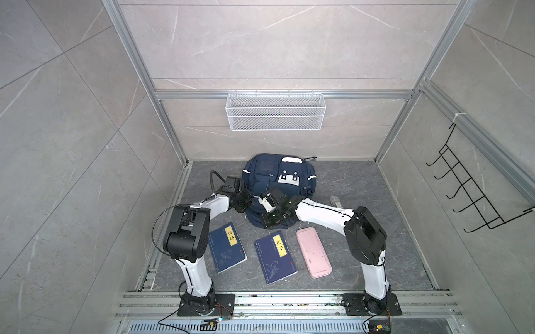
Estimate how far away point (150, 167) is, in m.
0.93
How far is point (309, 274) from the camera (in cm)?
81.6
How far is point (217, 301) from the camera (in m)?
0.76
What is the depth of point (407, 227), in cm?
100.9
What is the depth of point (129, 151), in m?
0.80
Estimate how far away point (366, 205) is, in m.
1.04
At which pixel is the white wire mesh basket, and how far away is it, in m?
(277, 114), 0.901 m
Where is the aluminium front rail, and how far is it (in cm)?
(232, 310), 73.8 cm
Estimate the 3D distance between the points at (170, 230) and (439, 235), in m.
1.01
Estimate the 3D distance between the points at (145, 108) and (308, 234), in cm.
91.9
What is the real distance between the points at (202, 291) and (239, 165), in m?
0.72
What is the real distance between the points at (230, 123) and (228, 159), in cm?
35.9
